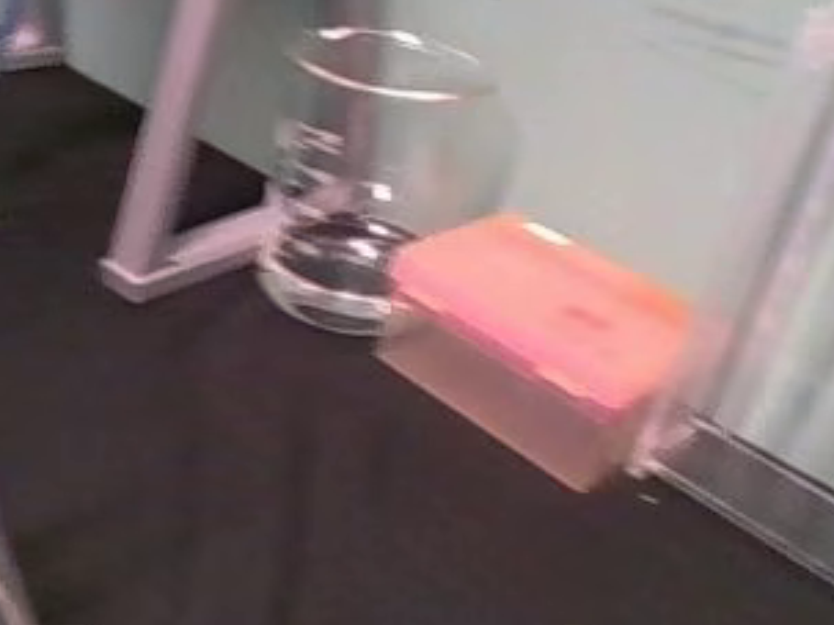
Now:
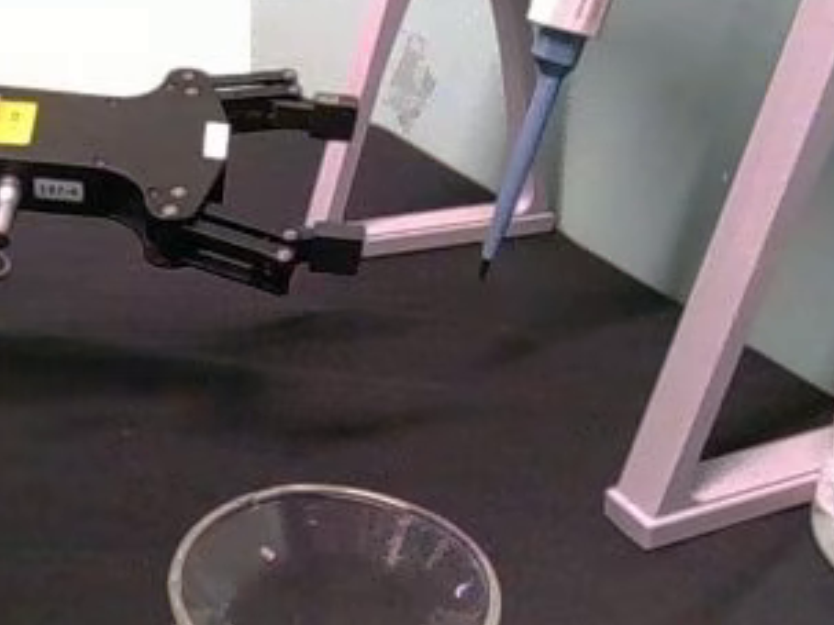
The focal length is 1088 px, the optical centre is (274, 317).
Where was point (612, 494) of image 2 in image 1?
[105, 263]
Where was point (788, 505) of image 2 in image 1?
[242, 264]
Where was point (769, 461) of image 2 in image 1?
[226, 230]
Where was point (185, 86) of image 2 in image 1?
out of view
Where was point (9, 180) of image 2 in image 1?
out of view
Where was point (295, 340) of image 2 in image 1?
out of view
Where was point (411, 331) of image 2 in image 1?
out of view
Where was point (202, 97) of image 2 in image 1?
out of view
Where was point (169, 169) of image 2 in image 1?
out of view
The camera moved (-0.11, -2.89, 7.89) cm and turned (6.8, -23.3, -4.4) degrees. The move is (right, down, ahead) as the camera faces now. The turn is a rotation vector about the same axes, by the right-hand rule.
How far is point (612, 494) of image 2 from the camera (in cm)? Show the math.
In image 1: (105, 263)
Lens distortion: small
With the camera's turn undone = (105, 263) rotated by (-6.8, 23.3, 4.4) degrees = (555, 399)
Shift in y = 399 − 494 = -95 px
Pixels from centre = 399 − 317 = 82 px
Depth = (focal length × move down − pixels from centre × move ahead) / shift = (1088 × (-2.89) − 82 × 7.89) / (-95) = (-3144.32 − 646.98) / (-95) = -3791.3 / (-95) = 39.9 cm
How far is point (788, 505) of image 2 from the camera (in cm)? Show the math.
In image 1: (242, 264)
Lens distortion: small
With the camera's turn undone = (242, 264) rotated by (-6.8, 23.3, 4.4) degrees = (705, 412)
Shift in y = 412 − 505 = -93 px
Pixels from centre = 412 − 317 = 95 px
Depth = (focal length × move down − pixels from centre × move ahead) / shift = (1088 × (-2.89) − 95 × 7.89) / (-93) = (-3144.32 − 749.55) / (-93) = -3893.87 / (-93) = 41.9 cm
